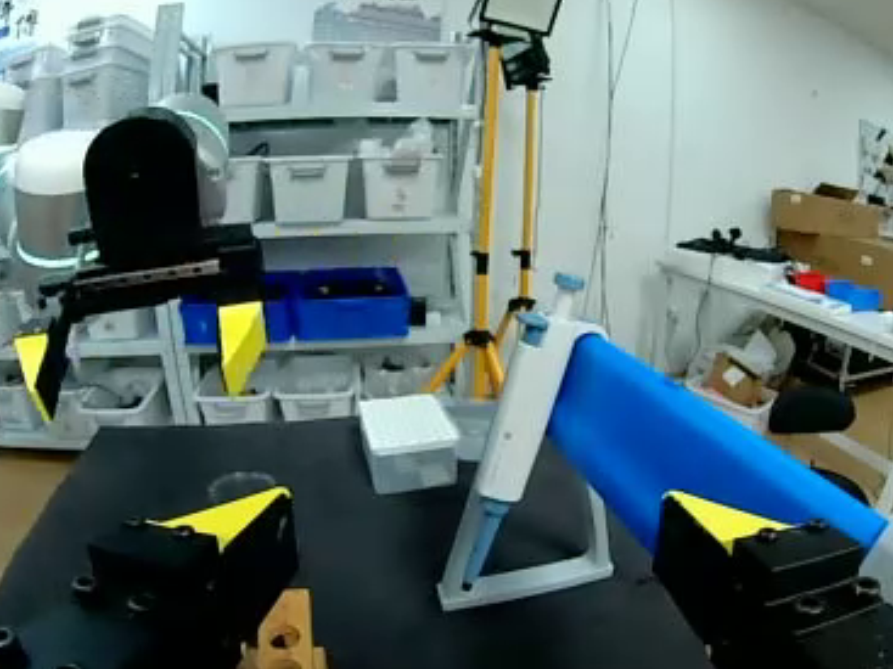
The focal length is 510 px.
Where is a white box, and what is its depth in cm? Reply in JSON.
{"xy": [407, 431], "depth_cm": 59.0}
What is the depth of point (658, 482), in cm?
20.6
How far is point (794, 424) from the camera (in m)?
1.233
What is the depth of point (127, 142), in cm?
21.1
